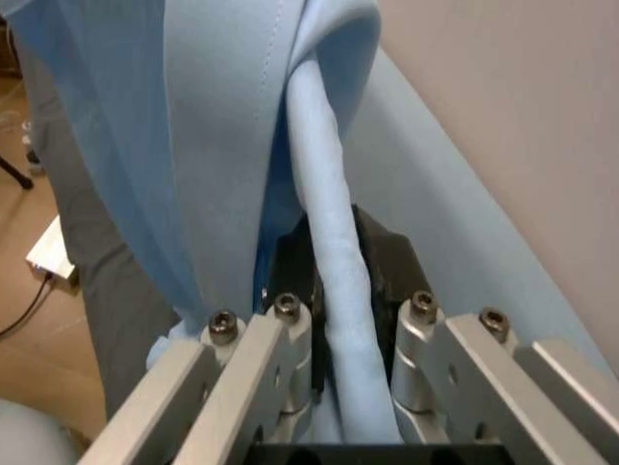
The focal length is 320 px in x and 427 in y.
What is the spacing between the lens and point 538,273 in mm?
634

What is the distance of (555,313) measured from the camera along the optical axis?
608 mm

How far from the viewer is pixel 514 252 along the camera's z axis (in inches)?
25.68

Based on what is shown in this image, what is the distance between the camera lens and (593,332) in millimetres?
577

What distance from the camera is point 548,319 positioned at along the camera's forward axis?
23.87 inches

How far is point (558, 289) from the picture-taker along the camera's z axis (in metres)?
0.61
